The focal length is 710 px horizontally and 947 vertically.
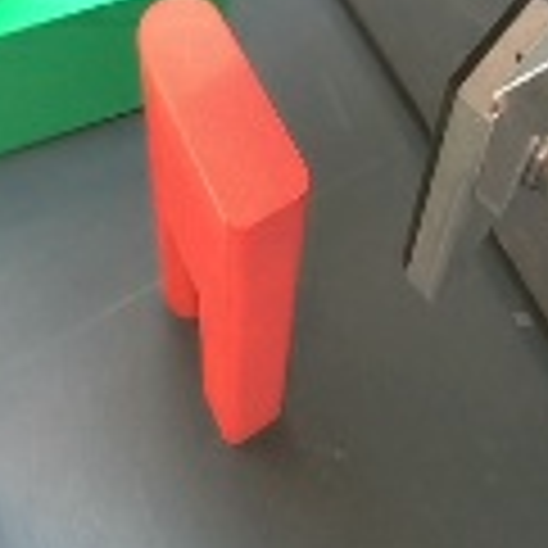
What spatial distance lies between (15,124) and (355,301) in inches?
5.85

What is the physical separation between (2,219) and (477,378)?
19.1 cm

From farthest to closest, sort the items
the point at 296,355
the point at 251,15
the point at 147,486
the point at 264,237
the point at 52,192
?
the point at 251,15, the point at 52,192, the point at 296,355, the point at 147,486, the point at 264,237

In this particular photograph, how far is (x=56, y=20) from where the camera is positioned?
0.852 ft

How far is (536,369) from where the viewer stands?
10.66 inches

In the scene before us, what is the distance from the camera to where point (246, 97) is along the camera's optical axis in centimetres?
18.2

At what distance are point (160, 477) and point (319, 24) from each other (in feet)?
0.591

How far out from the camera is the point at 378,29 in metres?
0.321

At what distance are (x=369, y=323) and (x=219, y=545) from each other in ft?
0.276

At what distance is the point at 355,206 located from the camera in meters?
0.295

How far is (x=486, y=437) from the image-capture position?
259 mm

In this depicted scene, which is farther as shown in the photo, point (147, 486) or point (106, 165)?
point (106, 165)

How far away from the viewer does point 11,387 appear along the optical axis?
0.253m

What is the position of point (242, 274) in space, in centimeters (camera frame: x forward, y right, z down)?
(17.9, -0.8, 0.0)

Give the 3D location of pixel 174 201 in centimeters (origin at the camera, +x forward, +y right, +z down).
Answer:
(20.8, -3.0, -1.6)

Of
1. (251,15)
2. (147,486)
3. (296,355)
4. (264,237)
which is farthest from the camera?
(251,15)

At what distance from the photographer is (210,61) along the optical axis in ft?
0.610

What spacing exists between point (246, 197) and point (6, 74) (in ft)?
0.475

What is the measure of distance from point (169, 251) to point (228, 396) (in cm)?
4.4

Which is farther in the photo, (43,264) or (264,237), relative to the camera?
(43,264)

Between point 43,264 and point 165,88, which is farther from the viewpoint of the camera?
point 43,264

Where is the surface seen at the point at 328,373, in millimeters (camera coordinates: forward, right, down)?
(264, 20, 27)

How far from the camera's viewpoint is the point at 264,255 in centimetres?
17.8
